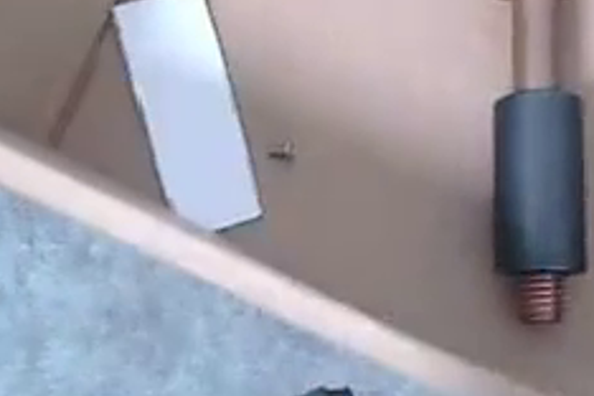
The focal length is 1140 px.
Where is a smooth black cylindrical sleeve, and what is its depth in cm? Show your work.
Pixel: (539, 199)
Edge pixels: (539, 90), (539, 270)
Size in pixels = 270 - 90 = 180 px
True size ≈ 3.5 cm
Distance from the camera = focal length * true size / size in pixels = 1140 * 3.5 / 180 = 22.2 cm
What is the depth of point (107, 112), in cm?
23.1
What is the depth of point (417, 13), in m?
0.234
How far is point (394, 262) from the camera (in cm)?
23.0
